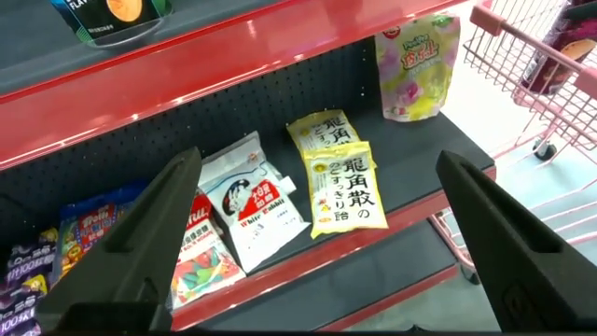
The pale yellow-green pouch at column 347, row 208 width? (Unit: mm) Something like 123 millimetres.
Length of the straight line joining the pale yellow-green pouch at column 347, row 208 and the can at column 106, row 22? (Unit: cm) Around 43.8 centimetres.
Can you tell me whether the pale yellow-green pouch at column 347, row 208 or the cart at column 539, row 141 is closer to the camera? The pale yellow-green pouch.
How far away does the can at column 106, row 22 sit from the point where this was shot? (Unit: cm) The camera is 18.8 centimetres from the can at column 106, row 22.
